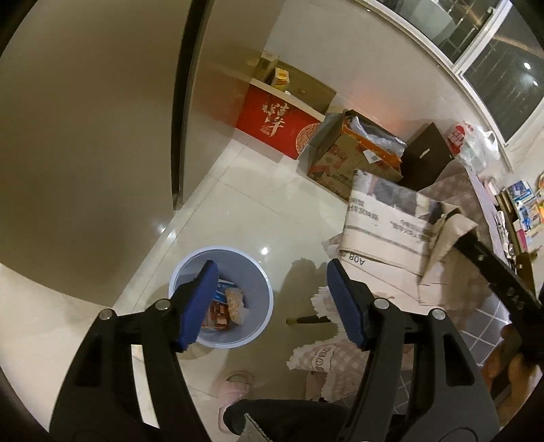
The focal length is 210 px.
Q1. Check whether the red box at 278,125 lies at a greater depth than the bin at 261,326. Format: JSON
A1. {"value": true}

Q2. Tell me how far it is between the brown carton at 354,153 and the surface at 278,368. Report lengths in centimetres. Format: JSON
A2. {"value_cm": 94.8}

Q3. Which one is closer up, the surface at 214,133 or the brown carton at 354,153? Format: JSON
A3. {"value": "surface at 214,133"}

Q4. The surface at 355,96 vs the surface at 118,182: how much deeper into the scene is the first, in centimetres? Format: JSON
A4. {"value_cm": 62.5}

